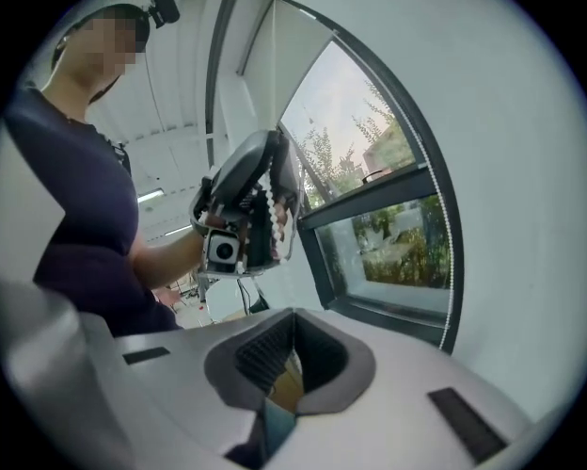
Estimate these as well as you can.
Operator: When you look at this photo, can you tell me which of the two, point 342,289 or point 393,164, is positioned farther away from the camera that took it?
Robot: Point 342,289.
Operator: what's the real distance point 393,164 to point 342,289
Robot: 889 millimetres.
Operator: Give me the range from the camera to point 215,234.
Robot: 148 millimetres.
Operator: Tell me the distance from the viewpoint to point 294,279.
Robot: 856 millimetres.
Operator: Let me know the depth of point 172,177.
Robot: 2238 millimetres.
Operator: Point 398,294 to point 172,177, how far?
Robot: 3719 millimetres.
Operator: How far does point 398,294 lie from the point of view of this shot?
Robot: 651 millimetres.
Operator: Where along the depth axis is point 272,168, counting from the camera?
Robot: 98 millimetres.
